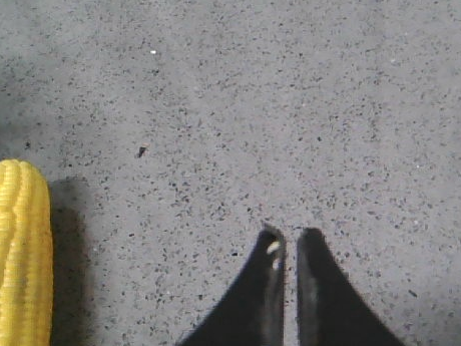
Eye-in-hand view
[request] Give the lateral move that would center the gripper on the corn seen at (x=9, y=241). Answer in millimeters. Return JSON. Use signs: + is right.
[reply] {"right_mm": -125}
[request] What's the remaining forward stroke to the corn seen at (x=9, y=241)? Answer in millimeters. Return JSON.
[reply] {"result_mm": 93}
